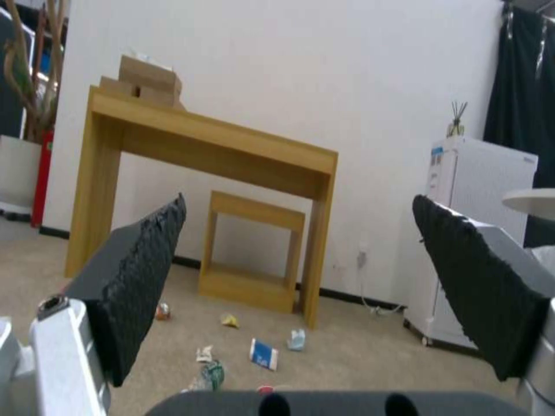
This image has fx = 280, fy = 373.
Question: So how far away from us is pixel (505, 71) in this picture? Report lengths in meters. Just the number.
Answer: 2.35

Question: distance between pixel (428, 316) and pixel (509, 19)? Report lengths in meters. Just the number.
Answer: 2.12

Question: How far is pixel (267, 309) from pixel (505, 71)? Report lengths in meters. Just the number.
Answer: 2.51

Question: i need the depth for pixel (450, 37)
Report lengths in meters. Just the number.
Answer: 2.34

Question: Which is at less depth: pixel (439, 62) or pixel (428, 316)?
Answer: pixel (428, 316)

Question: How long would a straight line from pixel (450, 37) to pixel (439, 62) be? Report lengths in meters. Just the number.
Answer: 0.19

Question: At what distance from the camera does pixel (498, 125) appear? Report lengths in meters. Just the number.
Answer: 2.33

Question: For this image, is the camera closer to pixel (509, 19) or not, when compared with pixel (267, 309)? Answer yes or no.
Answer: no

